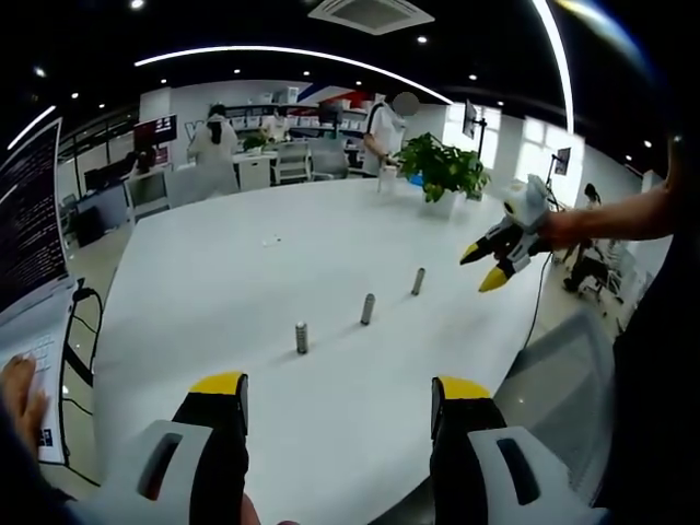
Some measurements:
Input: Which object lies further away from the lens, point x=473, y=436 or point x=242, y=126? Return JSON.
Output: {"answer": "point x=242, y=126"}
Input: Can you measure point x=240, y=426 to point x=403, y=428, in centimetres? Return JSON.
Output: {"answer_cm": 22.7}
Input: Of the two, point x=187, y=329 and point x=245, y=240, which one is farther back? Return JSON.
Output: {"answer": "point x=245, y=240"}
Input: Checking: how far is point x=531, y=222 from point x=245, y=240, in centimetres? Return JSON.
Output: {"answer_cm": 64.2}
